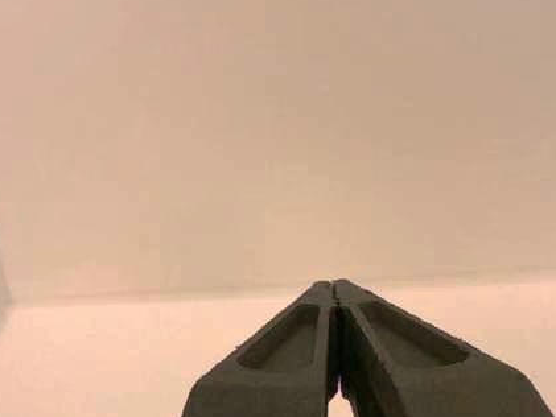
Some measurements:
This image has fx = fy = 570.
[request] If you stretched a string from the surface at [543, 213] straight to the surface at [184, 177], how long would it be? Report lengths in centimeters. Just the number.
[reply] 39.3
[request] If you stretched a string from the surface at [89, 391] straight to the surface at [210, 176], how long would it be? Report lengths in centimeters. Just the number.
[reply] 23.7
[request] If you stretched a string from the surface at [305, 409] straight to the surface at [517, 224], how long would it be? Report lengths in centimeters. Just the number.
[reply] 61.5
